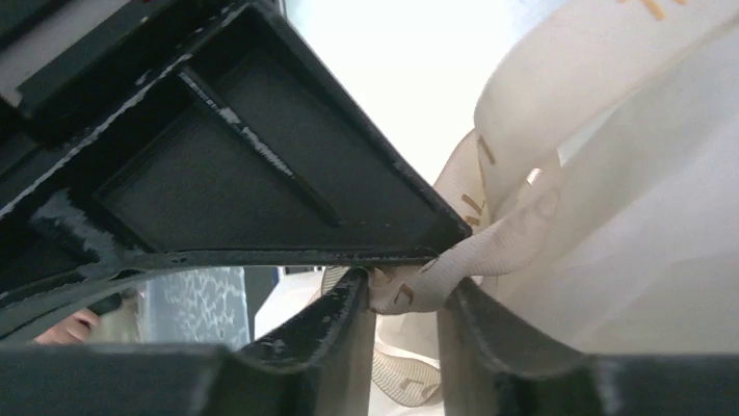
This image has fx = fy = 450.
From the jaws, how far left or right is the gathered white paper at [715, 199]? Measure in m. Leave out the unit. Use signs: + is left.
-0.092
